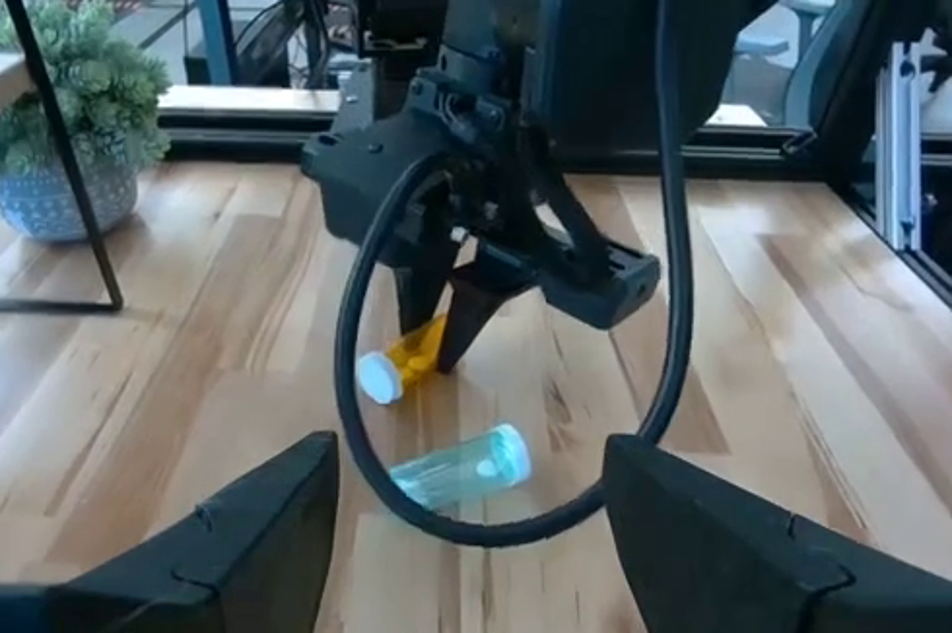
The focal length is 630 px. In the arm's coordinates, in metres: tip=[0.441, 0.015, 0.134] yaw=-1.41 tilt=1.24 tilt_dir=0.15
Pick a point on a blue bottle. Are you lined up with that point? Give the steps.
Blue bottle: pixel (457, 468)
Going straight down, the gripper lands: below the image
Offset right in the image ≈ 0.005 m
Offset up in the image ≈ 0.111 m
Image right, in the arm's axes = (cos(yaw), sin(yaw)) = (cos(-1.41), sin(-1.41)) = (0.160, -0.987)
Image up, in the arm's axes = (-sin(yaw), cos(yaw)) = (0.987, 0.160)
Move = offset right × image right + offset up × image up = 0.005 × (0.160, -0.987) + 0.111 × (0.987, 0.160) = (0.110, 0.013) m
Target = tip + move = (0.441, 0.015) + (0.110, 0.013) = (0.551, 0.028) m
Distance to move = √(0.110² + 0.013²) = 0.111 m
Lined up (within 0.02 m)? 0.111 ≥ 0.02, so no
